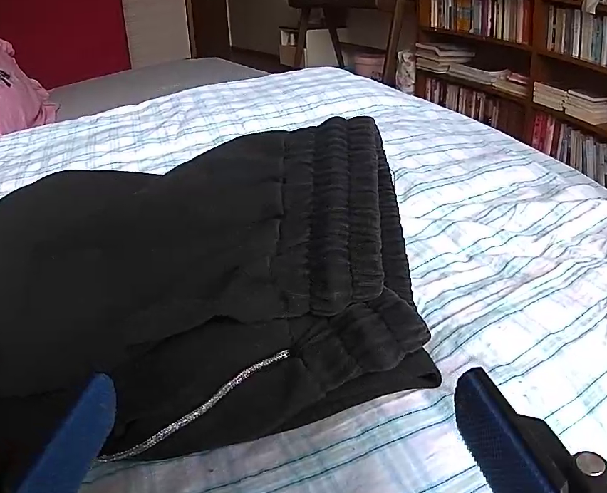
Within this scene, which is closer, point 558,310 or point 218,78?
point 558,310

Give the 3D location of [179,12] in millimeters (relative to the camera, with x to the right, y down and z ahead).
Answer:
(-1058, -2061, 3355)

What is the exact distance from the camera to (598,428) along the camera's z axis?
0.483 feet

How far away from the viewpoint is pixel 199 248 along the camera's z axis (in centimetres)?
22.5

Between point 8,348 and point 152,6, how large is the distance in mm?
3802

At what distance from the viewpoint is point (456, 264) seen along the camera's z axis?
266mm

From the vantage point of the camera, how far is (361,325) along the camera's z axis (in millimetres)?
183

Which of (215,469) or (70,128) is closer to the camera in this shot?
(215,469)

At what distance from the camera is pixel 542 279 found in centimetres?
23.6

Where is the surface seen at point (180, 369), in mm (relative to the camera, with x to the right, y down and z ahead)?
(-52, 53, 178)

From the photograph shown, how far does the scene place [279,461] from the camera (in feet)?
0.504

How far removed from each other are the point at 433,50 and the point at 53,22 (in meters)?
2.666

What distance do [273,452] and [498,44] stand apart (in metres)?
2.281

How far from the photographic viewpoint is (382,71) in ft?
8.561

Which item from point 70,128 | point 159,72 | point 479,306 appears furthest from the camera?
point 159,72

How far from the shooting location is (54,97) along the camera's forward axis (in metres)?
1.952

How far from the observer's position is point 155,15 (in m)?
3.206

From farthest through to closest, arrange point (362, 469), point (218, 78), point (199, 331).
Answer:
point (218, 78) → point (199, 331) → point (362, 469)

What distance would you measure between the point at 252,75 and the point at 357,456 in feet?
6.355

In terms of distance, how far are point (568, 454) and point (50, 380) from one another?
19.6 cm

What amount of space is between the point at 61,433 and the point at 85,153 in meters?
0.515

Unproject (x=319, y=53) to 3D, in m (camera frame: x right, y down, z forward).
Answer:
(0.140, -1.533, 3.251)
